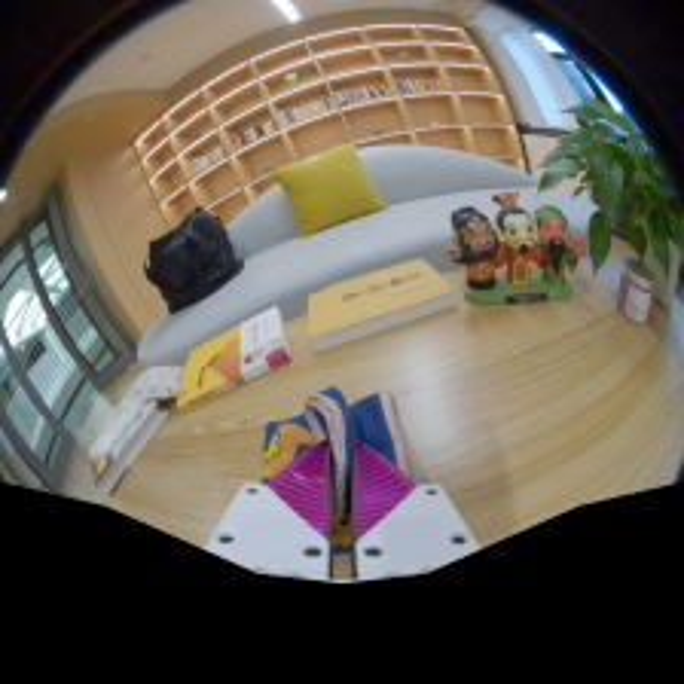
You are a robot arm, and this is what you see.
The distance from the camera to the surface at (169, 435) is 33 cm.
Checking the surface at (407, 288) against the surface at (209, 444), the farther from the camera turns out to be the surface at (407, 288).
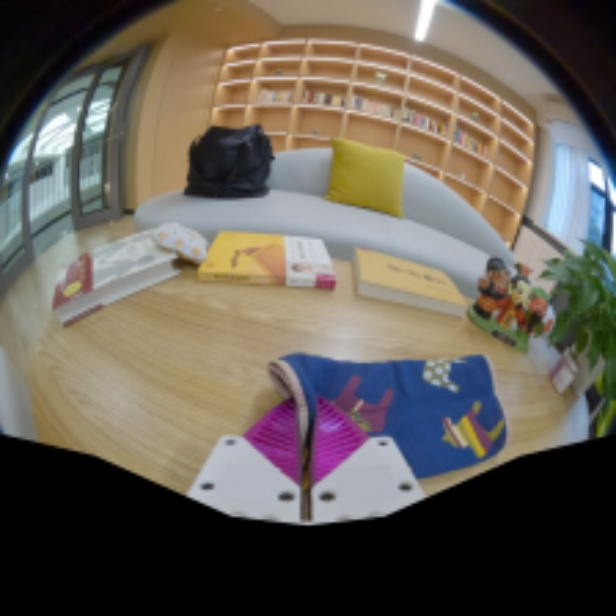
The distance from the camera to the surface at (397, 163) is 103 cm.
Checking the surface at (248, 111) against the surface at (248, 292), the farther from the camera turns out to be the surface at (248, 111).
